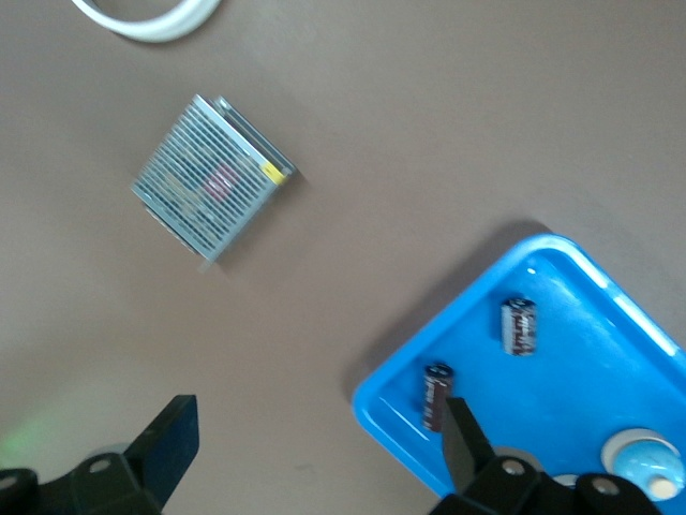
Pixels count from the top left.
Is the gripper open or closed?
The gripper is open, with a wide gap between its two black fingers.
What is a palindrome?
A palindrome is a word or phrase that reads the same forwards and backwards.
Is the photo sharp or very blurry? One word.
Sharp
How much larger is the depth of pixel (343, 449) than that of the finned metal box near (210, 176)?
By about 93 mm.
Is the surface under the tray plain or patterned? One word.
Plain
